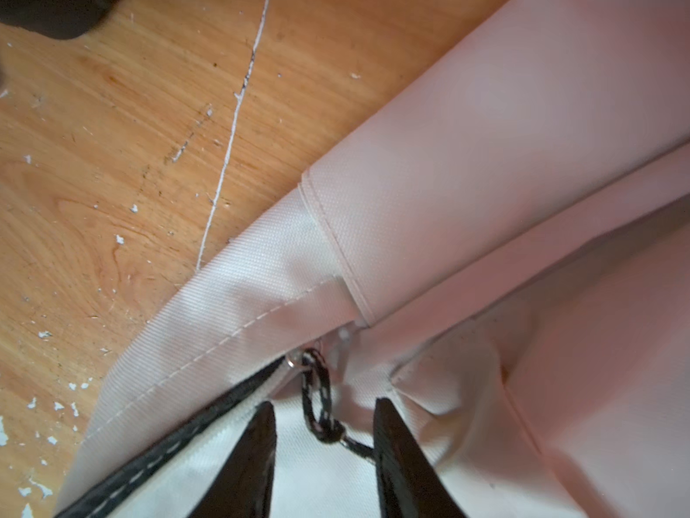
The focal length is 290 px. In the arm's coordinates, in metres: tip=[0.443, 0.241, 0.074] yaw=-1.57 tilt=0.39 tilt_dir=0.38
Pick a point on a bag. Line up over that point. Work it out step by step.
Bag: at (505, 258)
Going straight down, the gripper lands at: (324, 403)
Error right in the image ≈ 0.055 m
Error up in the image ≈ 0.047 m
Image right, in the arm's axes = (cos(yaw), sin(yaw)) = (cos(-1.57), sin(-1.57)) = (0.001, -1.000)
Image up, in the arm's axes = (-sin(yaw), cos(yaw)) = (1.000, 0.001)
Move = error right * image right + error up * image up = 0.055 * (0.001, -1.000) + 0.047 * (1.000, 0.001) = (0.047, -0.055) m
New position = tip + move = (0.443, 0.241) + (0.047, -0.055) = (0.490, 0.186) m
Length of the move = sqrt(0.047^2 + (-0.055)^2) = 0.072 m
Already lined up (within 0.02 m)? 0.072 >= 0.02, so no
